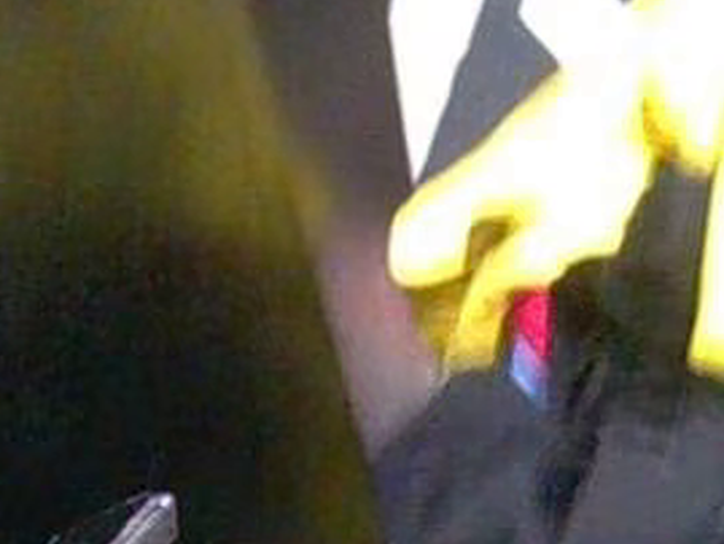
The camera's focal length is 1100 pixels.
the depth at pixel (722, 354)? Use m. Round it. Approximately 0.21 m.
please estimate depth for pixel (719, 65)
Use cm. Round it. 25 cm or so.
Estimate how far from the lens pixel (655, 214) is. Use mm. 241 mm.
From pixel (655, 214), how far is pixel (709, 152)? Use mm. 18 mm
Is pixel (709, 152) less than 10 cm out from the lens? no
